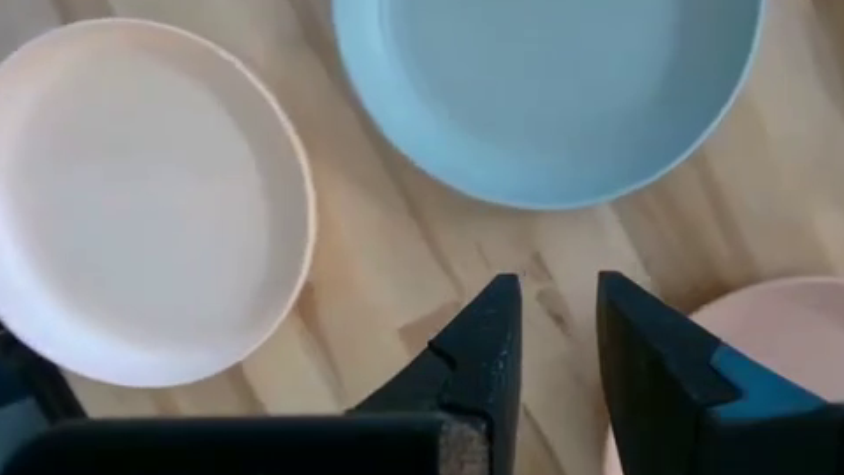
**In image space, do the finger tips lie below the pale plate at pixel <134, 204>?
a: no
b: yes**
b

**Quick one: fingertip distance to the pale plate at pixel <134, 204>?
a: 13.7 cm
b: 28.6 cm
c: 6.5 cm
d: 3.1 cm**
b

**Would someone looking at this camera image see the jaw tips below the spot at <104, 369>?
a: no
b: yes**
a

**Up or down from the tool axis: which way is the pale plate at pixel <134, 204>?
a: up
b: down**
b

